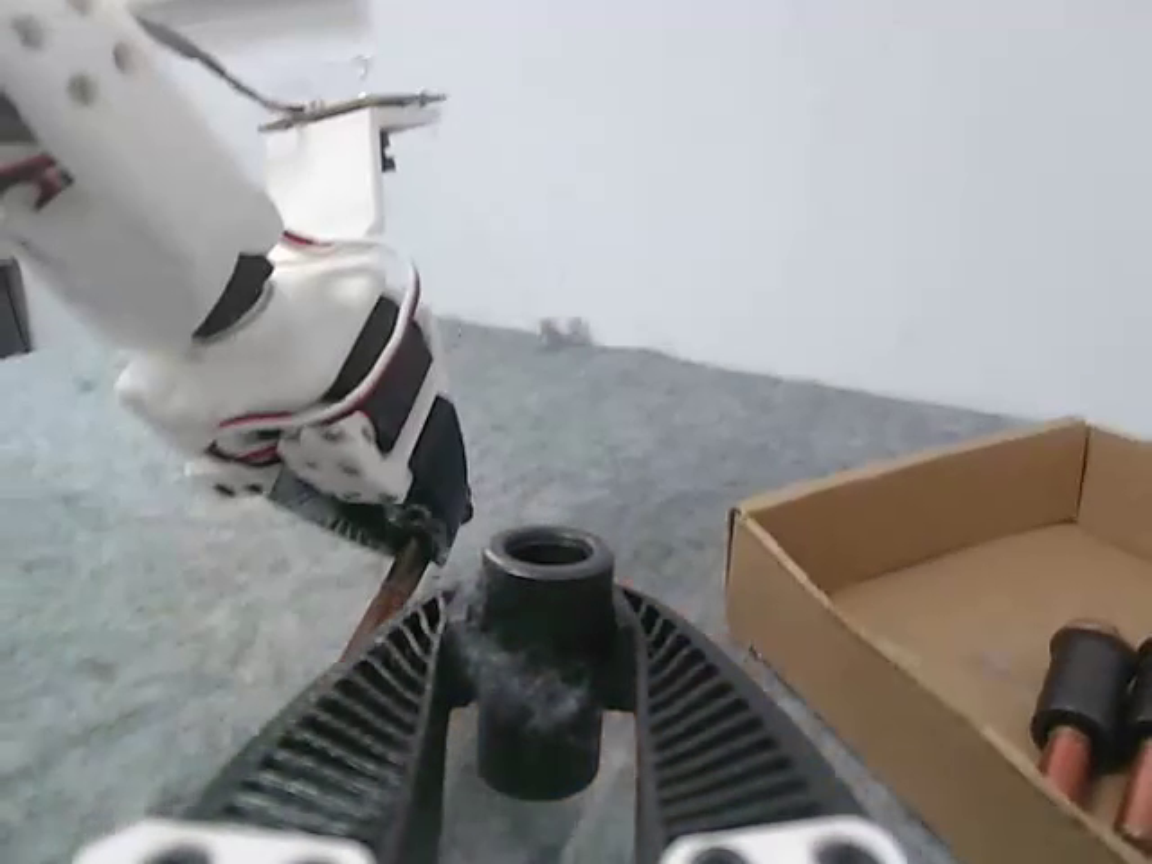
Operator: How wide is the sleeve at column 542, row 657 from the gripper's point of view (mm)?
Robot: 21 mm
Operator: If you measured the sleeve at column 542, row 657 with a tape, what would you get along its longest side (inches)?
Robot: 1.4 in
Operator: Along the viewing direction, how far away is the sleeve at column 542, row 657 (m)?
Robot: 0.107 m
